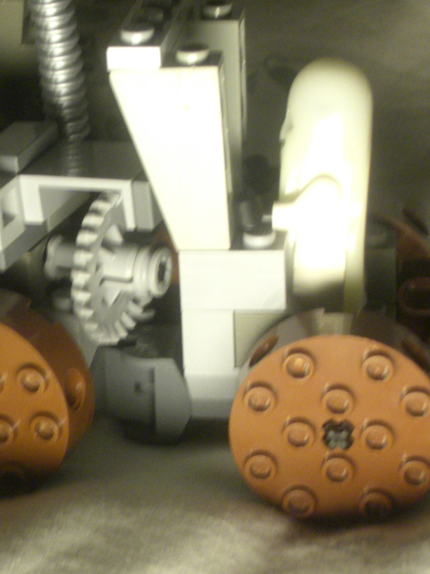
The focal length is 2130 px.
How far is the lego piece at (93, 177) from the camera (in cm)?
34.4
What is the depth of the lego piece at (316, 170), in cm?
33.0
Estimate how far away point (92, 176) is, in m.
0.340
